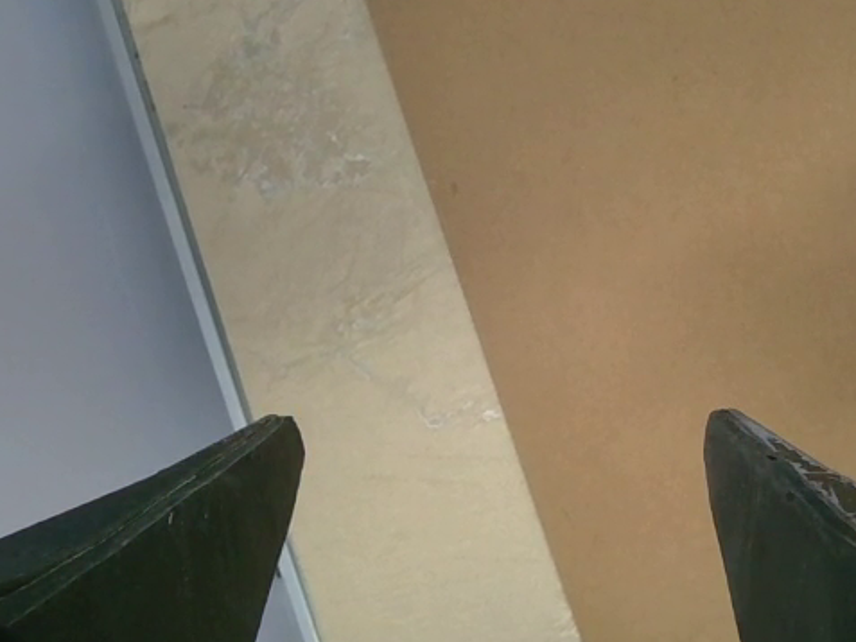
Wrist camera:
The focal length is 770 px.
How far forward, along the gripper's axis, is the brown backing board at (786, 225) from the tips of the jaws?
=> 18.9 cm.
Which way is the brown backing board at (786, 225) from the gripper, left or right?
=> Right.
